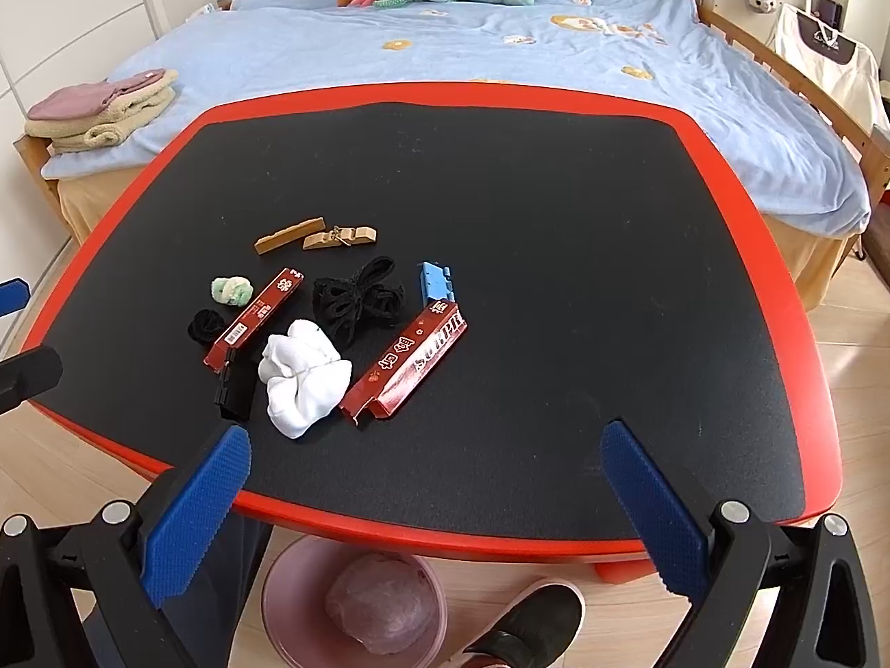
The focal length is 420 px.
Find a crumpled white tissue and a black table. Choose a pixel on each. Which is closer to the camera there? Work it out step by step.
Crumpled white tissue: pixel (304, 379), depth ≈ 21.5 cm
Black table: pixel (561, 218), depth ≈ 32.3 cm
Compare the depths: 21.5 < 32.3
Answer: crumpled white tissue
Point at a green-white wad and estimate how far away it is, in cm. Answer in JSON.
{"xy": [230, 290], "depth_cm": 28.1}
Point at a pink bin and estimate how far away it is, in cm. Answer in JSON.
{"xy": [355, 612], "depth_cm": 50.3}
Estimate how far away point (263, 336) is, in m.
0.28
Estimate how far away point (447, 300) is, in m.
0.27
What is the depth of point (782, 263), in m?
0.27
